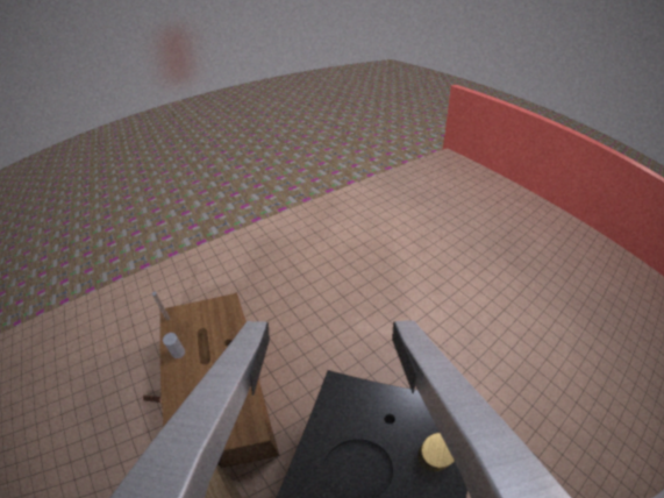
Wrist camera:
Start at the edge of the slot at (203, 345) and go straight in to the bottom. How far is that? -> 0.3 in
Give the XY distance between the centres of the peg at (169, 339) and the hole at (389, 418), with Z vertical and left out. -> 7.0 in
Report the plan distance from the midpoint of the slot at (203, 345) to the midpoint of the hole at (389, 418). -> 6.4 in
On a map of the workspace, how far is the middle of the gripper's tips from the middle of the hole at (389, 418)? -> 1.5 in
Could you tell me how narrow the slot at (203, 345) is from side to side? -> 0.4 in
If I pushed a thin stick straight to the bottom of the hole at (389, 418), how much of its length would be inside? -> 0.3 in
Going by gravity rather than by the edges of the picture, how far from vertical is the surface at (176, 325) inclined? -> 90°
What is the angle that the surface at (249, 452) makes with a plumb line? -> 0°
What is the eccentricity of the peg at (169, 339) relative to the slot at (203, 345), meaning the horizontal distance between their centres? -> 0.9 in
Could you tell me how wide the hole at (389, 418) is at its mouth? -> 0.3 in
